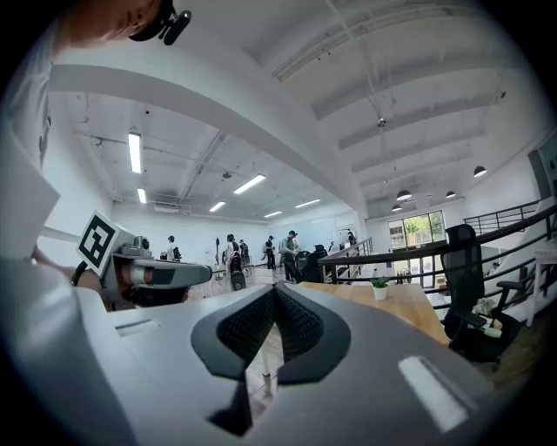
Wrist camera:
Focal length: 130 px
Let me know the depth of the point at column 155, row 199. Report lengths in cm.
408.3 centimetres
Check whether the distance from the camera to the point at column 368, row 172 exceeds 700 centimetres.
nope
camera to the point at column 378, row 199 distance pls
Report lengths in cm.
606.1 centimetres
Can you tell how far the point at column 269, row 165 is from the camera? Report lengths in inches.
153.3 inches
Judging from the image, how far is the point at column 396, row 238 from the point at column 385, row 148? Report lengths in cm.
474.3 centimetres
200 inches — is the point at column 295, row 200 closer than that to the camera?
nope
